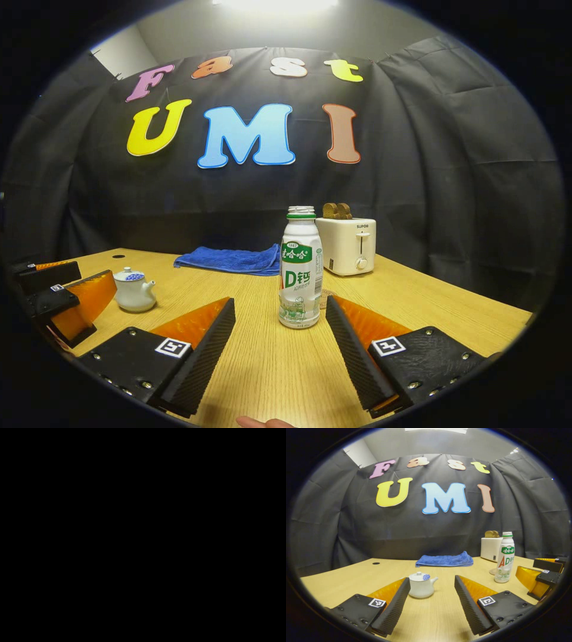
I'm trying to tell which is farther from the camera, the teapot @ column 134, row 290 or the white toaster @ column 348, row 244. white toaster
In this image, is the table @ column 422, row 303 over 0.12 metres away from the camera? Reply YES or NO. YES.
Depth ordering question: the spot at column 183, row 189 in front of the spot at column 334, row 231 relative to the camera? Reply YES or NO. NO.
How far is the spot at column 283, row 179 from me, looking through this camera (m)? 0.579
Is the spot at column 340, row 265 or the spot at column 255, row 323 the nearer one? spot at column 255, row 323
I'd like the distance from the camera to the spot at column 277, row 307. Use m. 0.287
